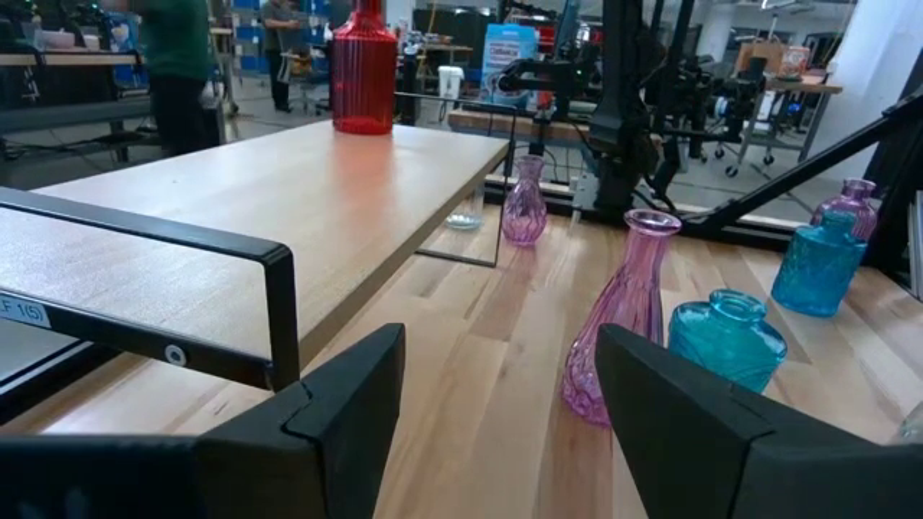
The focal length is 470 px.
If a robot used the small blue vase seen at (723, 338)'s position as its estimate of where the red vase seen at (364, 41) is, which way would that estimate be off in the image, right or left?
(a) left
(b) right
(b) right
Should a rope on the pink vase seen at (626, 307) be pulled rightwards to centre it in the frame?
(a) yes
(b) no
(b) no
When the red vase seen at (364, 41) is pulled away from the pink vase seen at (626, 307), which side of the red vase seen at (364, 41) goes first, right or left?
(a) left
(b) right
(a) left
